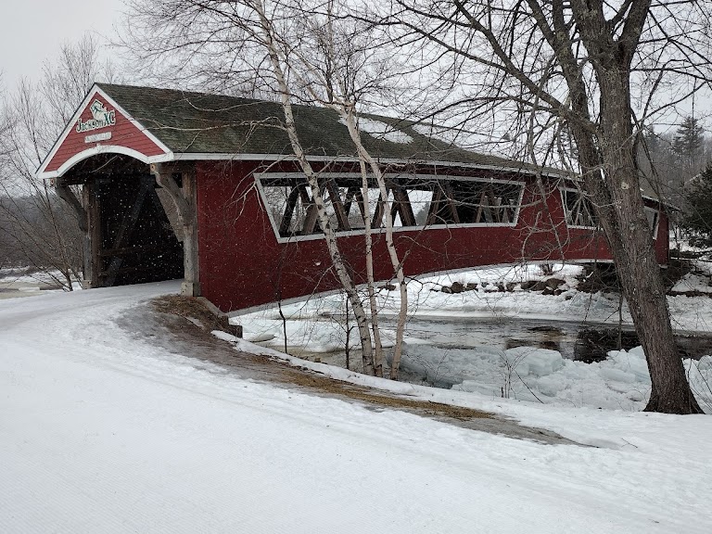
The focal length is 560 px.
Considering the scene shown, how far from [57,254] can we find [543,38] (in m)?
16.7

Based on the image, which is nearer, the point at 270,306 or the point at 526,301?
the point at 270,306

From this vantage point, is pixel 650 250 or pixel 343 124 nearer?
pixel 650 250

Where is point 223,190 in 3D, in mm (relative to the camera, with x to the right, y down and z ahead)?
(-1966, -1138, 8461)

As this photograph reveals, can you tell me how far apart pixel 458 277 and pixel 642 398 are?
15.9 meters

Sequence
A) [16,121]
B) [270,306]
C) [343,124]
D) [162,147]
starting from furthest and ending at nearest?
[16,121]
[343,124]
[270,306]
[162,147]

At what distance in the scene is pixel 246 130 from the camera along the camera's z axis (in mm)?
8986

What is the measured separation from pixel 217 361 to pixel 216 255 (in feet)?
9.28

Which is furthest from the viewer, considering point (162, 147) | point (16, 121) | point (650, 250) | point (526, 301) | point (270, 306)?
point (526, 301)

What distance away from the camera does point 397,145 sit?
35.1 feet

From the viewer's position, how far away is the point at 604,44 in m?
5.40

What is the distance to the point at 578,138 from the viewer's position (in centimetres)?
589

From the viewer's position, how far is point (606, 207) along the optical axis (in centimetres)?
574

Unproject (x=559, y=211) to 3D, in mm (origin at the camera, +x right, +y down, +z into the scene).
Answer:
(5512, -1494, 15157)

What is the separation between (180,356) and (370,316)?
293 cm

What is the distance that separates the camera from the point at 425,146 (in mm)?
10423

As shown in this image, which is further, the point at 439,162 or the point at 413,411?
the point at 439,162

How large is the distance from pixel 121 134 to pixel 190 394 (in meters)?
5.36

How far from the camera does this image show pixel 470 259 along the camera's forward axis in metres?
12.7

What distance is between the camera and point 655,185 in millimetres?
5675

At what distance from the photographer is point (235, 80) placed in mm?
7462

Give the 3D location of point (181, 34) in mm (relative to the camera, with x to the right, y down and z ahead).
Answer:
(-2208, -2935, 7197)

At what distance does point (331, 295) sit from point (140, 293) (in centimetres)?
309
